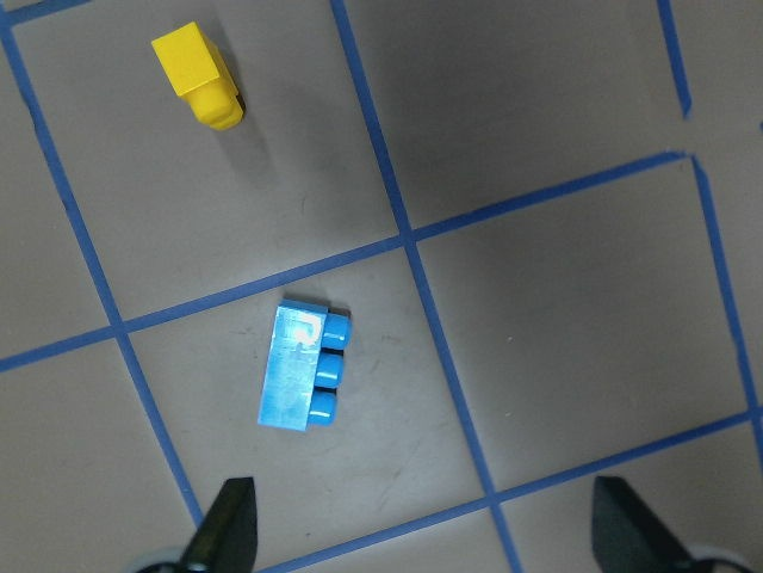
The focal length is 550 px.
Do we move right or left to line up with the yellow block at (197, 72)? Easy: left.
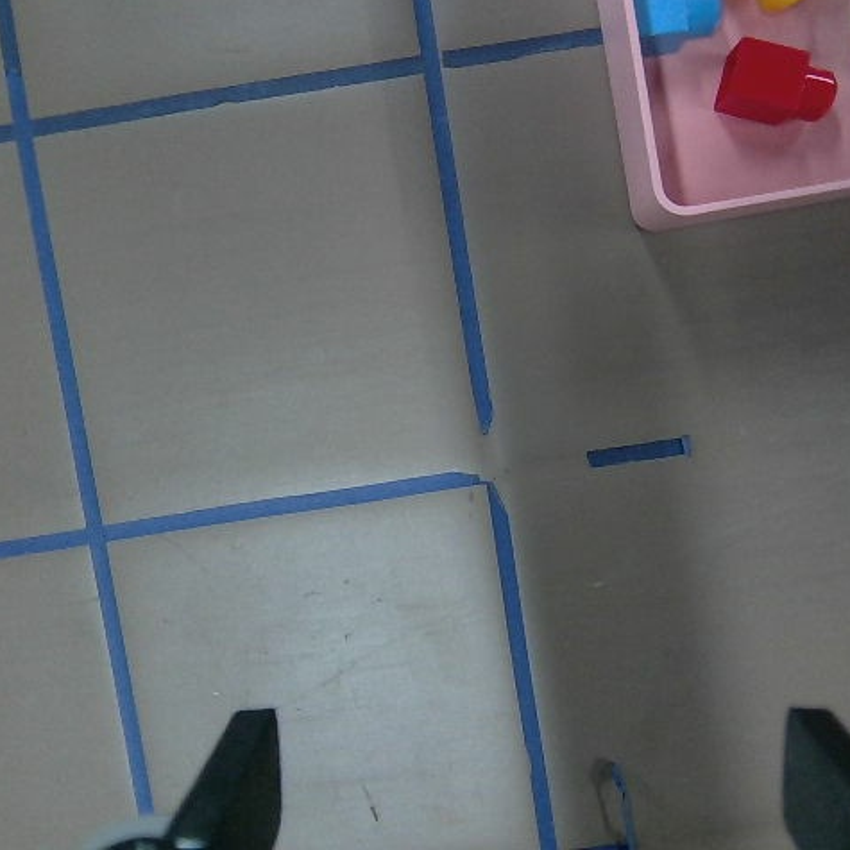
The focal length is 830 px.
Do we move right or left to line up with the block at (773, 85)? Easy: right.
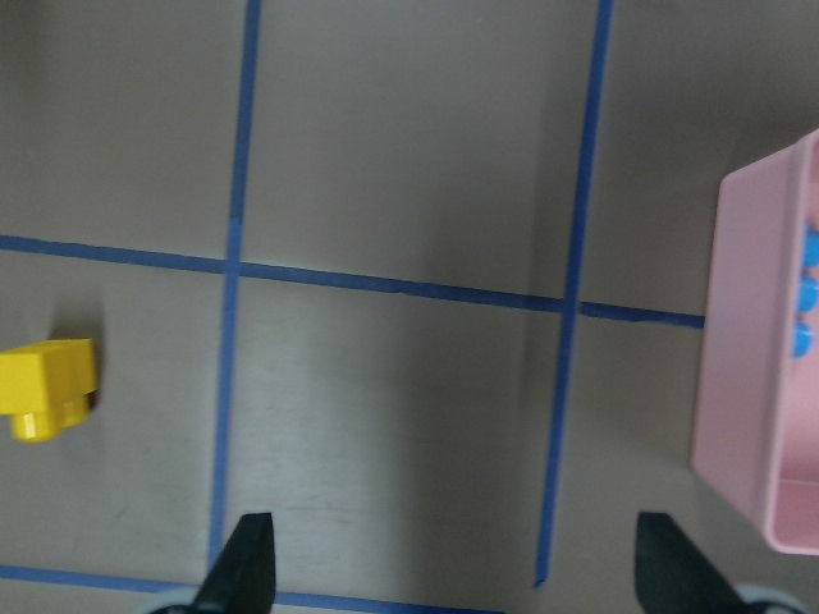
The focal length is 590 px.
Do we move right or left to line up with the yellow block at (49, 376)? Easy: left.
